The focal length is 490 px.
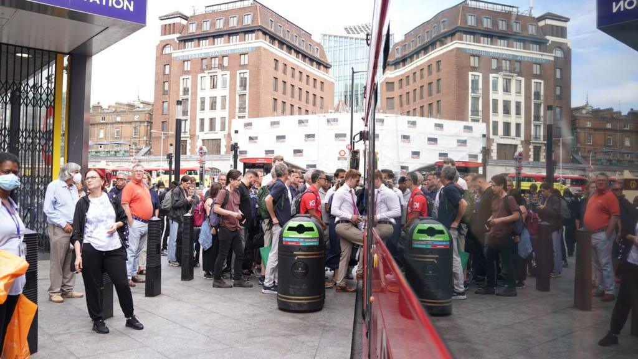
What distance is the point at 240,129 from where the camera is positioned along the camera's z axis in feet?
159

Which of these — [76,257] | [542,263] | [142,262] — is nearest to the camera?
[542,263]

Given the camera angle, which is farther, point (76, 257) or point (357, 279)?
point (357, 279)

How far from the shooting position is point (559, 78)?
0.77 metres

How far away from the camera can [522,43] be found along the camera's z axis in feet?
2.78

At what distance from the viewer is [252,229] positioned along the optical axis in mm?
9773

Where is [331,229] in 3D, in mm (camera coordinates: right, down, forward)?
(244, 948, 9461)

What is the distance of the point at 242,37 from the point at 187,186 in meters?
54.5

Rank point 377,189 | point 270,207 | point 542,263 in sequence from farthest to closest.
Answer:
point 270,207 → point 377,189 → point 542,263

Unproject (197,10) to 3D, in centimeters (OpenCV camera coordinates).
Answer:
(-1676, -2319, 6800)

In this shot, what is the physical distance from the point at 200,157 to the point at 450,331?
17837mm

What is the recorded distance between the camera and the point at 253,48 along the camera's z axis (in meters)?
61.8

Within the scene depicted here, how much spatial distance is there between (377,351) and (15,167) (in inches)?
162

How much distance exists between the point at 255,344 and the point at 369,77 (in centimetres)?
326

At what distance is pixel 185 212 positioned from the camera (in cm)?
1122

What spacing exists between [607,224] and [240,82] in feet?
209

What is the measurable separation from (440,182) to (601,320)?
63 cm

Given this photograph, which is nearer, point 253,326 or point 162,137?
point 253,326

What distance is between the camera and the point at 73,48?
1086 cm

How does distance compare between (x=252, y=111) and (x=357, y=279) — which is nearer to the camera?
(x=357, y=279)

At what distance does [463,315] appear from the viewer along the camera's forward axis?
36.3 inches

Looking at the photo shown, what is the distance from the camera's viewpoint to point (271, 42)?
210 feet

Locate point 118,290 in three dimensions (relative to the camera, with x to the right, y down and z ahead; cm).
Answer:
(-227, 125, 558)
